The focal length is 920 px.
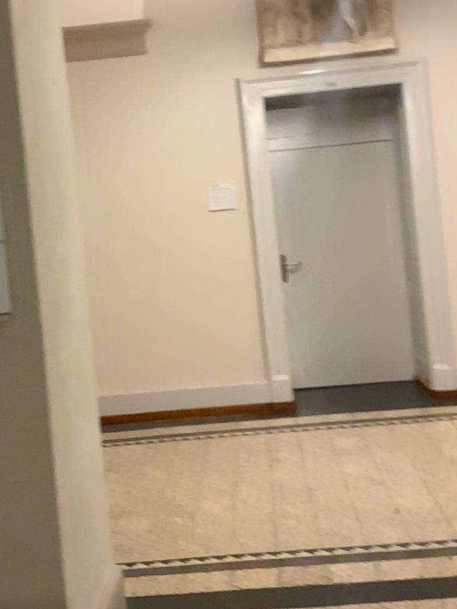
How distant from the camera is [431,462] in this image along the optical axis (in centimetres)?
515

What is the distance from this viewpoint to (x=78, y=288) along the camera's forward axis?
3.29 metres

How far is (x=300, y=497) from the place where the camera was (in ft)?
15.8

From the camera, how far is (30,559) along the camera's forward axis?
2866 mm

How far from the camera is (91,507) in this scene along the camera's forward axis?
308 cm

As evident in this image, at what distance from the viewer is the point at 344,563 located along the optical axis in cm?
407

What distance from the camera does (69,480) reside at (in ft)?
9.96
